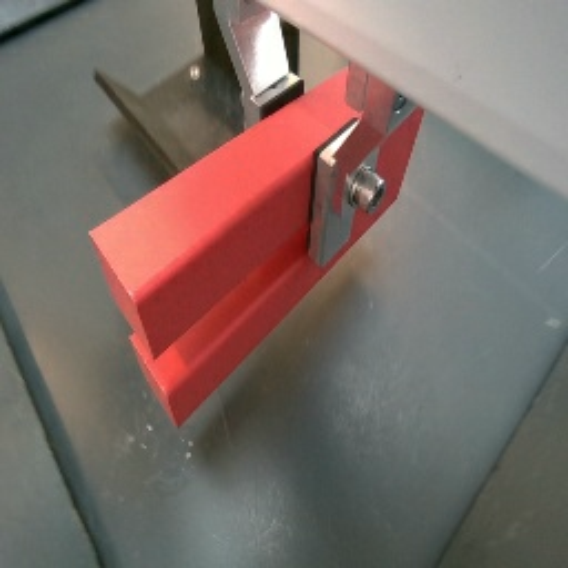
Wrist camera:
* **the point at [65, 300] camera depth:** 8.8 in.
* **the point at [515, 287] z-depth:** 8.5 in.
* **estimated depth of the point at [380, 123]:** 4.7 in.
* **the point at [89, 123] depth value:** 11.7 in.
* **the point at [89, 123] to the point at [214, 249] dist:** 10.3 in.
